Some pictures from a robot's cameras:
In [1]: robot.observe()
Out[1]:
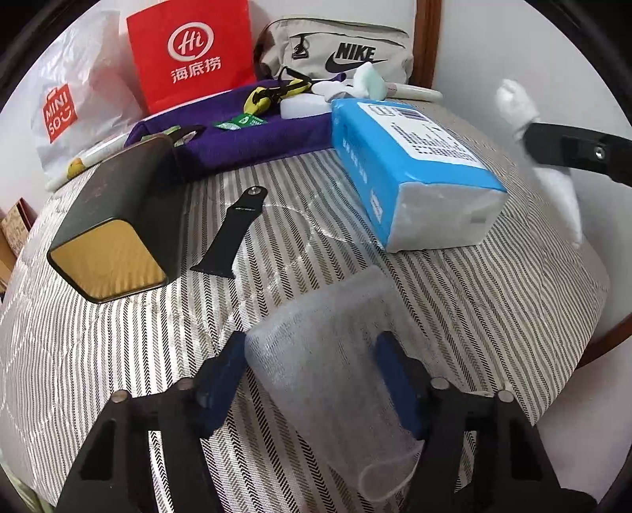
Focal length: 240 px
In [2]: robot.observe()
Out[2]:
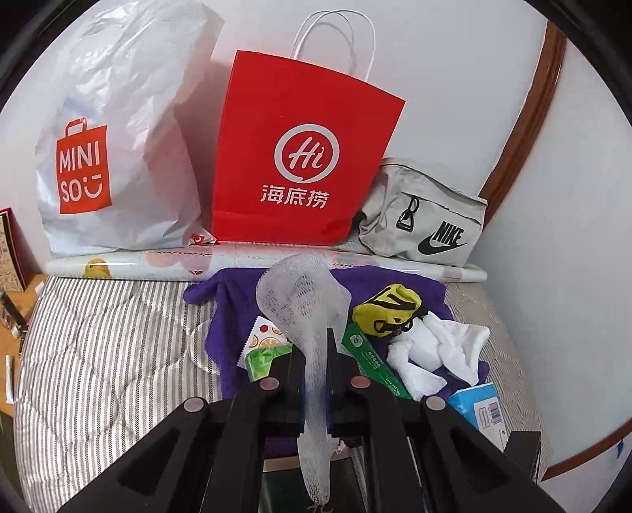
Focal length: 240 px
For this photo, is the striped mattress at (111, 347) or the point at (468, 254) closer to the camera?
the striped mattress at (111, 347)
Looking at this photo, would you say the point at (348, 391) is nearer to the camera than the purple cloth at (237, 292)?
yep
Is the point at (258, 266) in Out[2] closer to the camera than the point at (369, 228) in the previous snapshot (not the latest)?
nope
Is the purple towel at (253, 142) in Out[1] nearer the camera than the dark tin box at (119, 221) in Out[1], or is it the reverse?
the dark tin box
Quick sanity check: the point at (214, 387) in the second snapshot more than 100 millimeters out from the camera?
yep
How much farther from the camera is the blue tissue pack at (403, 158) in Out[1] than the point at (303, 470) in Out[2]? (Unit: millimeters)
25 millimeters
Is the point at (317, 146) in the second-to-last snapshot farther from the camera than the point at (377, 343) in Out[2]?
nope
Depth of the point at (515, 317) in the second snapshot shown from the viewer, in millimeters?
516 millimeters
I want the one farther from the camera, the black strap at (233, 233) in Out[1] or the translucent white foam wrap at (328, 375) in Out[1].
the black strap
